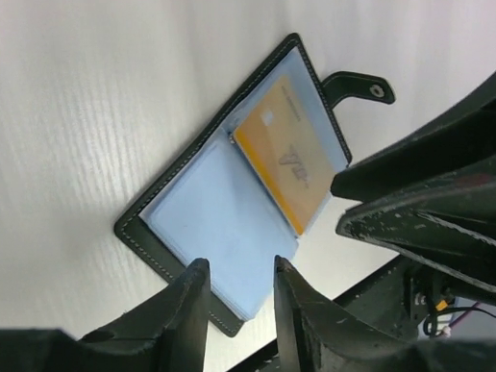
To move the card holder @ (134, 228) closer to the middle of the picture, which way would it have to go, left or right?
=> right
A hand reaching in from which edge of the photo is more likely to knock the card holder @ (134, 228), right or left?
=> left
